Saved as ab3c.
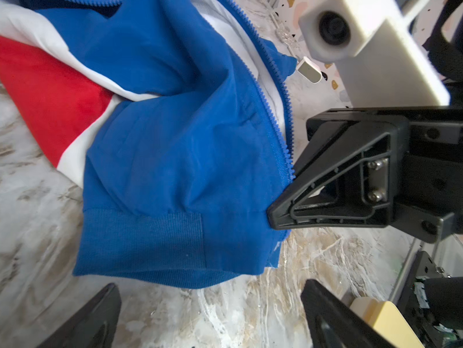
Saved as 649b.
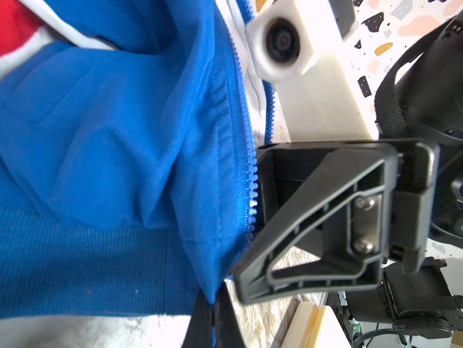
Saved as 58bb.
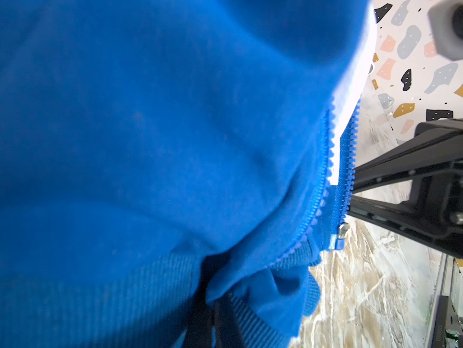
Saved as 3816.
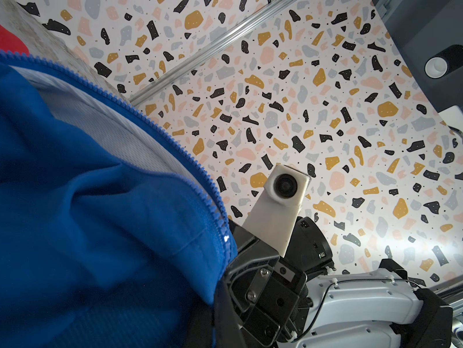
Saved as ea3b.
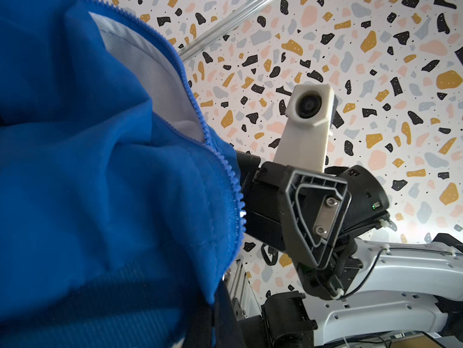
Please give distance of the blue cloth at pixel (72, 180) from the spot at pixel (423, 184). Somewhere around 92.2 cm.
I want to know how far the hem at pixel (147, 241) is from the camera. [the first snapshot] Approximately 13.4 cm.
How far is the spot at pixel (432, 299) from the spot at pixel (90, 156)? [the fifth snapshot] I'd say 47.1 cm.
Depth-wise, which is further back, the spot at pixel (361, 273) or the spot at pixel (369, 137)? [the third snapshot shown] The spot at pixel (369, 137) is further.
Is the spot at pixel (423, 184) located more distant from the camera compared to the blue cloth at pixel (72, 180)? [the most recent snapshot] yes
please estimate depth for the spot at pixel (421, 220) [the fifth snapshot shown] Somewhere near 69.4 cm.
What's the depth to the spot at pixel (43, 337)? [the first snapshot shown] Looks like 10.9 cm.
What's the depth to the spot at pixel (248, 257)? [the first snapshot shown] Estimated at 13.1 cm.
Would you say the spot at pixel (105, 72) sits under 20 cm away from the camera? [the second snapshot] yes
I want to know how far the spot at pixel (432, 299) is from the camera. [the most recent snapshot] Somewhere near 32.0 cm.
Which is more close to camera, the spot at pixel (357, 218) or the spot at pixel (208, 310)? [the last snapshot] I'd say the spot at pixel (208, 310).
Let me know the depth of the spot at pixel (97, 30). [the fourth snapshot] Around 50.2 cm.
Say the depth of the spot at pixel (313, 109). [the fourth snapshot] The depth is 77.0 cm.
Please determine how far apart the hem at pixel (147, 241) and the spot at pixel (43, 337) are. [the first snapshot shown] It's about 8.4 cm.
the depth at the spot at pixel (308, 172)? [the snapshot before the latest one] Close to 75.7 cm.
